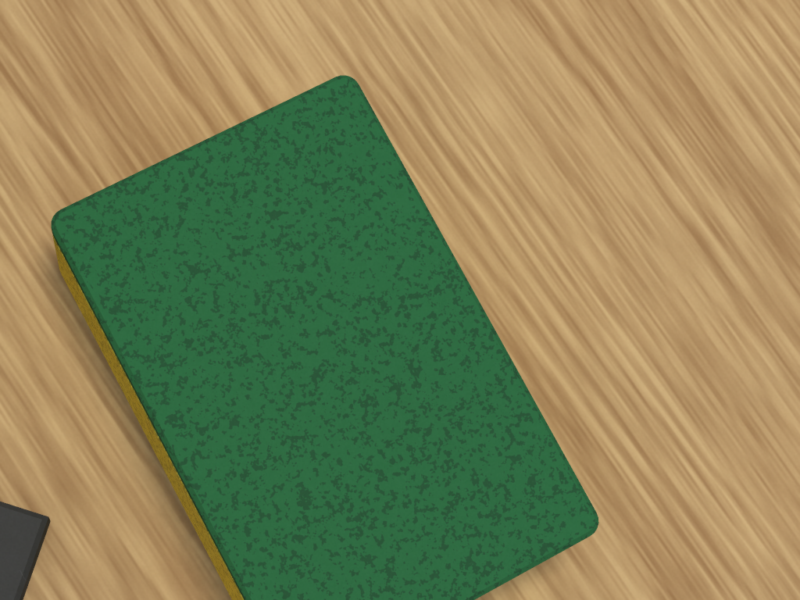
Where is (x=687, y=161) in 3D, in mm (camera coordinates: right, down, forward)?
(70, -34, 495)

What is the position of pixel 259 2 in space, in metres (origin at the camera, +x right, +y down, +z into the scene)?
(-0.034, -0.072, 0.491)

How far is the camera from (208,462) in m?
0.424

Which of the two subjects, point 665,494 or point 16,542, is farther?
point 665,494

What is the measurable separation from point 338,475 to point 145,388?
0.044 meters

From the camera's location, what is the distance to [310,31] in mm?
491

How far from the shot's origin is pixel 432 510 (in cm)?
42.8

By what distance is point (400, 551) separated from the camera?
42.5cm

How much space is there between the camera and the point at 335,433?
429 mm

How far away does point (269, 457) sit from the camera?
0.426 meters

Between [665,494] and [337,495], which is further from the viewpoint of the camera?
[665,494]

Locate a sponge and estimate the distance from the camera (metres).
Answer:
[318,365], 0.432 metres

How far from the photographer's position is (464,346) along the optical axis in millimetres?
436

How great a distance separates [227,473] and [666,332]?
0.120 metres

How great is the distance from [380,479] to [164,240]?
69 millimetres

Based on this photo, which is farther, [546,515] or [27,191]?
[27,191]

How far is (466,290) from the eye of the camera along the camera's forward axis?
439 millimetres

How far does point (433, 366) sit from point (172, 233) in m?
0.063
